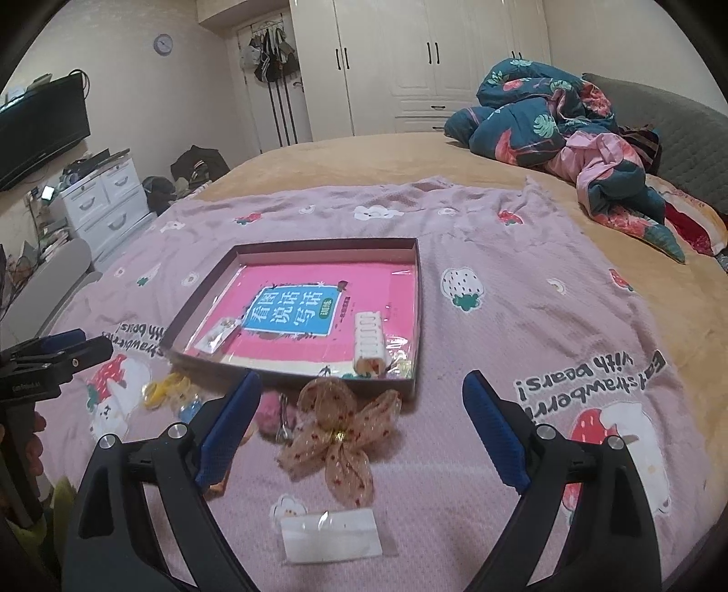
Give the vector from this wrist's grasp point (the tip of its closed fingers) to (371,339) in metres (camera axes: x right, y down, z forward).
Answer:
(0.008, 0.001, 0.126)

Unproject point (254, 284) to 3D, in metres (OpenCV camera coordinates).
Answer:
(-0.165, -0.023, 0.409)

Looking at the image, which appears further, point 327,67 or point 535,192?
point 327,67

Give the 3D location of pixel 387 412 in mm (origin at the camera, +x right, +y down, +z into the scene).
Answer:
(20, 86, 199)

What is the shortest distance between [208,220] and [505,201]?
2.343ft

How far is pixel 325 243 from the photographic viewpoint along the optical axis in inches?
16.22

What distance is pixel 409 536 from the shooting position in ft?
0.474

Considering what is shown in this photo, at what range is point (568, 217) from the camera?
456mm

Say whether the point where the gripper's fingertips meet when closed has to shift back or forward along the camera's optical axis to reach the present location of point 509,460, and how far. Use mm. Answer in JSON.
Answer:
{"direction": "back", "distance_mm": 65}

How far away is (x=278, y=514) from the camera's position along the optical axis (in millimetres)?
167

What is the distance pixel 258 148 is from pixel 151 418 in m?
3.501

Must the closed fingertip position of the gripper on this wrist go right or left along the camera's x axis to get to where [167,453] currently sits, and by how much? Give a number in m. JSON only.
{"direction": "left", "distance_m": 0.055}

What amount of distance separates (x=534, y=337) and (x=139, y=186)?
74.58 inches

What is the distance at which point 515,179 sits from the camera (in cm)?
69.8

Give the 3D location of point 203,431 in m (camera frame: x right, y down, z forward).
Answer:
(-0.048, 0.040, 0.068)

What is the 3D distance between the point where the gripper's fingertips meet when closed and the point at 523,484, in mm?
88

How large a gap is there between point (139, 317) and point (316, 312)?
33.0 centimetres

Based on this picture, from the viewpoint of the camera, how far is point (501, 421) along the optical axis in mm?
75

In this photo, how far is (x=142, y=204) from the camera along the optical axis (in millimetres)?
1208

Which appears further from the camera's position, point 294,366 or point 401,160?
point 401,160

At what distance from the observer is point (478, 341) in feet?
0.894

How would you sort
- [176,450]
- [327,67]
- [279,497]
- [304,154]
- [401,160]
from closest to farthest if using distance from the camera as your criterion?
[176,450] → [279,497] → [401,160] → [304,154] → [327,67]

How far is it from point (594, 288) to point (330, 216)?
477mm

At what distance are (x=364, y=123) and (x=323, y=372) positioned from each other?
8.365 feet

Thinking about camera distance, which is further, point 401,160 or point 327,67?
point 327,67

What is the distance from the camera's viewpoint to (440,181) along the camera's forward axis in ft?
2.015

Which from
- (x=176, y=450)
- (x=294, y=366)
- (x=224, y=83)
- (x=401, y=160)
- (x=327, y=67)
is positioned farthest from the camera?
(x=224, y=83)
